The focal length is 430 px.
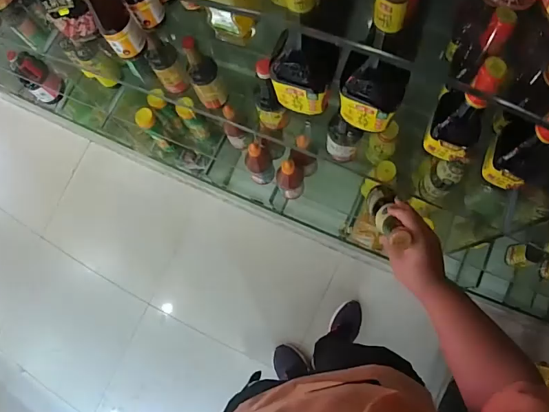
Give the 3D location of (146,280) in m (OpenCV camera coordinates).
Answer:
(-0.509, 0.310, 1.642)

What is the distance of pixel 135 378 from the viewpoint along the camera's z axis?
64.88 inches

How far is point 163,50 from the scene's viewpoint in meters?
0.82

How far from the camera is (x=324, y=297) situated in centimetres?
158.8

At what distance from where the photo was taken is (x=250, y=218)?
1.57m

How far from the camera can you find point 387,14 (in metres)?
0.37

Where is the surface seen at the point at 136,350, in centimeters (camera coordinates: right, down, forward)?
(-56.8, 63.0, 166.9)

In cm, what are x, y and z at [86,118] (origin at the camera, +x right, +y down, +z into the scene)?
(-72.3, -32.8, 149.2)

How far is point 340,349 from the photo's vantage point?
4.861 feet

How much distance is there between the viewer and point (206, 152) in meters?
1.41

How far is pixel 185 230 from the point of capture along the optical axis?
1.64 m

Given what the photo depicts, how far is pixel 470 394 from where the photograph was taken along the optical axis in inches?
18.02
